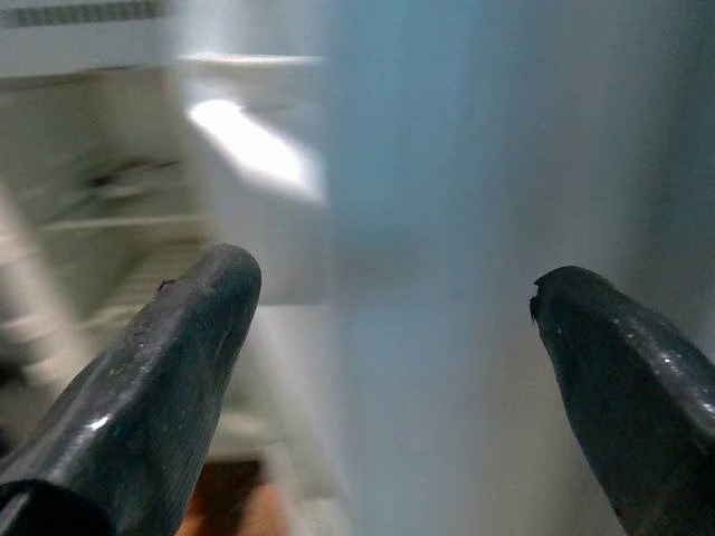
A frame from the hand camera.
i need the depth for the point at (552, 289)
A. 93mm
B. 59mm
A.
how far is it the point at (169, 408) to the point at (636, 440)
A. 138mm
B. 69mm
C. 18mm
D. 35mm
B.
What depth does the camera see the point at (169, 408) at?
A. 171mm
B. 38mm
C. 63mm
D. 104mm
C.
